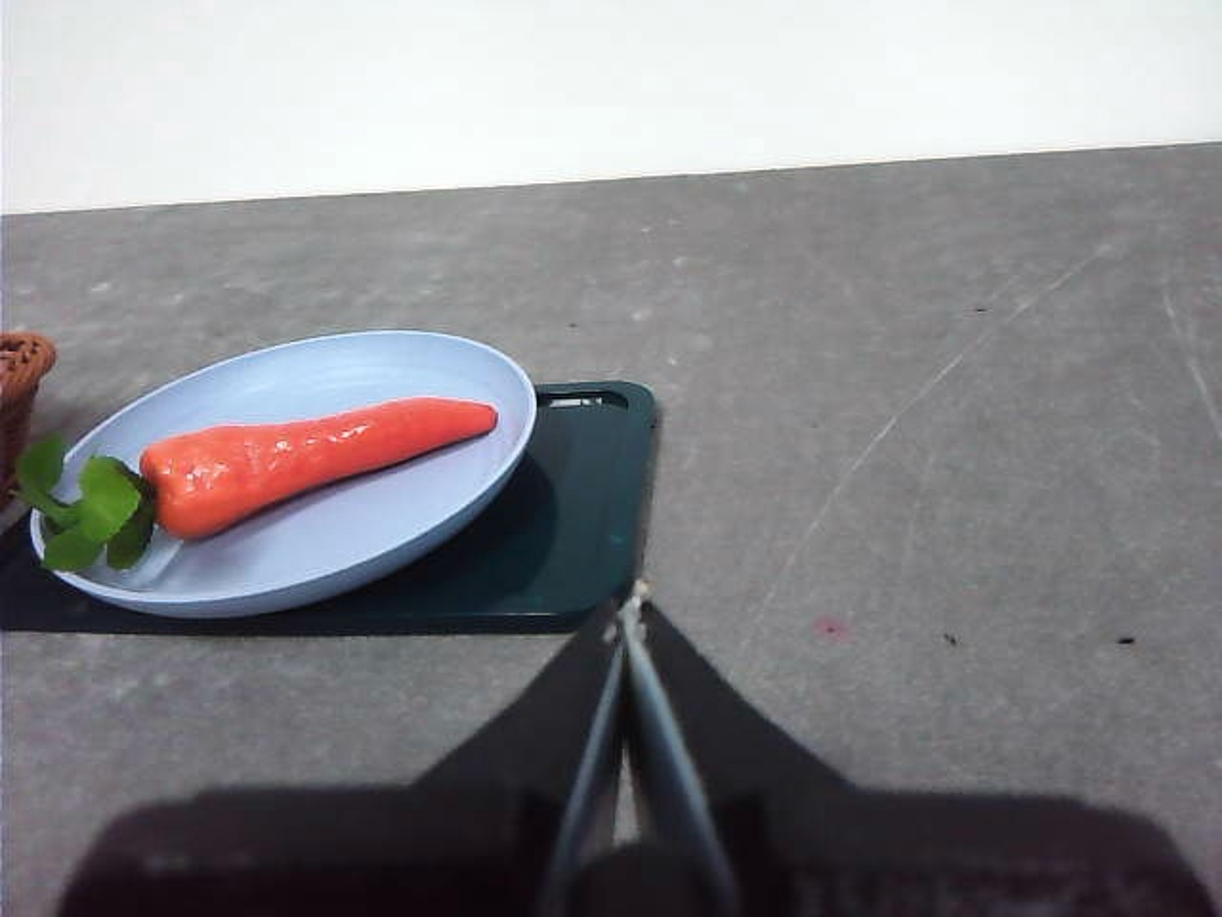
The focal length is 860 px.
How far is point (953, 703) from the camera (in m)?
0.254
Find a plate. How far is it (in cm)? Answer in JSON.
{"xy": [340, 535], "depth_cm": 33.7}
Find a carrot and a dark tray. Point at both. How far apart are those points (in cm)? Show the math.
Carrot: pixel (214, 476), depth: about 32.0 cm
Dark tray: pixel (554, 545), depth: about 32.5 cm
Gap in the image plane: about 12.8 cm
Depth gap = 32.5 - 32.0 = 0.5 cm
Straight-line distance = sqrt(gap in the image plane^2 + depth gap^2) = sqrt(12.8^2 + 0.5^2) = 12.8 cm
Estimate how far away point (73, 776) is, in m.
0.262
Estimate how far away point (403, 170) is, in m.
0.748
